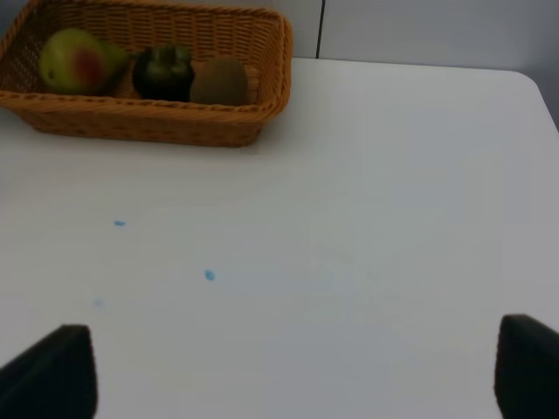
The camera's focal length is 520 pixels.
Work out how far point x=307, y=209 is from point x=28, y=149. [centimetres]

31.0 cm

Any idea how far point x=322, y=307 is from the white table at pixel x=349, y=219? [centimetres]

11.0 cm

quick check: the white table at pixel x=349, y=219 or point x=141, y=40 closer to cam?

The white table at pixel x=349, y=219

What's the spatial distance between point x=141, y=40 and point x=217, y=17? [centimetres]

10.1 cm

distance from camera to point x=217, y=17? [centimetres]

63.8 cm

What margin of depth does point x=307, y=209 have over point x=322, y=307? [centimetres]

8.0 cm

